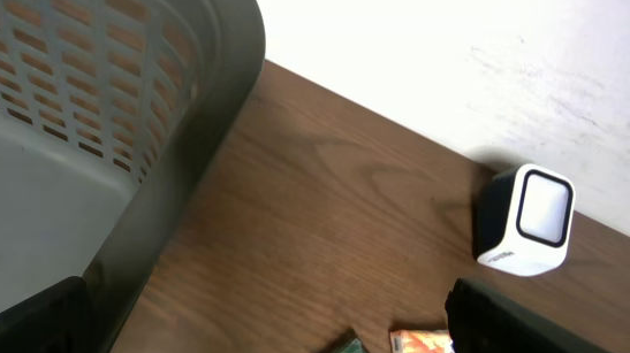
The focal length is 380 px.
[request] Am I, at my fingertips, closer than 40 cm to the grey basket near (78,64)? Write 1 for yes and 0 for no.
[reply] 1
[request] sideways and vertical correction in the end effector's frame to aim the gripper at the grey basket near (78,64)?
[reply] 12.8 cm left; 2.3 cm up
